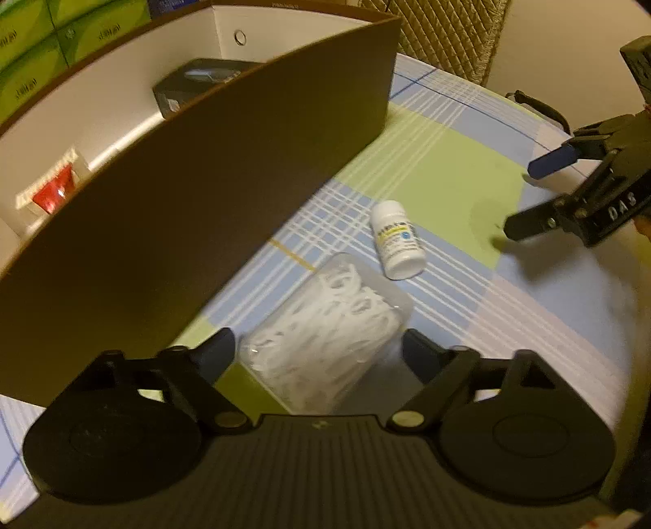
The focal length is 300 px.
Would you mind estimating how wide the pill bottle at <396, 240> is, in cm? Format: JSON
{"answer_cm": 2.7}

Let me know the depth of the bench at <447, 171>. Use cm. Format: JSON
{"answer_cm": 25.2}

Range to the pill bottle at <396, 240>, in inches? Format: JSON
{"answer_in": 7.2}

